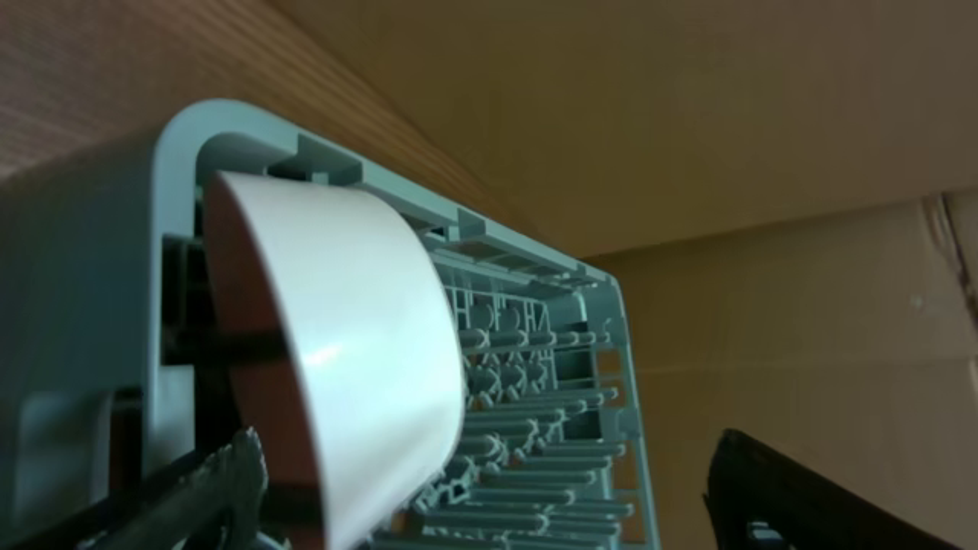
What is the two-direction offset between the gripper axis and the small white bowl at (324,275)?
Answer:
left by 35 mm, up by 26 mm
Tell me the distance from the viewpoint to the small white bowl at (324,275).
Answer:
108 mm
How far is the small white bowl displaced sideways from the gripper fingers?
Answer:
left by 35 mm
